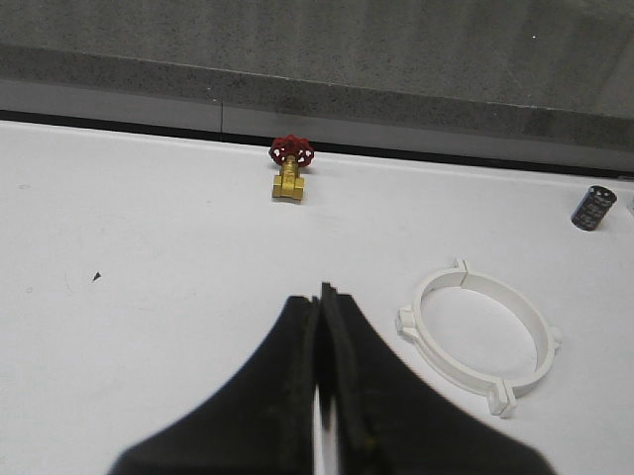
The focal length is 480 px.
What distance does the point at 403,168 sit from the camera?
0.620 metres

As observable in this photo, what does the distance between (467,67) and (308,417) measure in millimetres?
648

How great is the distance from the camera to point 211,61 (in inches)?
21.90

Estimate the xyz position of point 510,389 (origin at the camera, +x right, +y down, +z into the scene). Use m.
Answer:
(0.151, 0.136, 0.382)

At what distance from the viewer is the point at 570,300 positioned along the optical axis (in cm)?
48.6

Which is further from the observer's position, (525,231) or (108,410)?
(525,231)

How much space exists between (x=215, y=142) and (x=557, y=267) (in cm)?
41.7

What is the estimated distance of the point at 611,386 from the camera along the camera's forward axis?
0.414 meters

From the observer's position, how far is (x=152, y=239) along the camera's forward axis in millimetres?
469

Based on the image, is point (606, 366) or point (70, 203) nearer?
point (606, 366)

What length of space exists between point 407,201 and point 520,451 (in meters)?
0.518

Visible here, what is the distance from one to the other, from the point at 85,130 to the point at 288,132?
24.3cm

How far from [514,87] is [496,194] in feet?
0.455

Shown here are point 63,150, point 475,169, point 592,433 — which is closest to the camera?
point 592,433

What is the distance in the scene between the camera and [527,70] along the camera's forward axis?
0.667 m

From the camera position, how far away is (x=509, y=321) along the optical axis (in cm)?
45.5

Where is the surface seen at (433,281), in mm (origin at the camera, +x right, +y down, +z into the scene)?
(109, 62, 458)

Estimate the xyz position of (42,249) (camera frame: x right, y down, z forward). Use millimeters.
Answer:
(-248, 31, 440)

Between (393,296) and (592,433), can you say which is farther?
(393,296)

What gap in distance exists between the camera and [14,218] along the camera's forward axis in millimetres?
464

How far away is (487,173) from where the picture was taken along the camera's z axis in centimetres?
63.7

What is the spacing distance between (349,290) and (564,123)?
356 mm

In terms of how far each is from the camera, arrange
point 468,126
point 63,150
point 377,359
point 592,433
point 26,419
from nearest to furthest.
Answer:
point 377,359 < point 26,419 < point 592,433 < point 63,150 < point 468,126
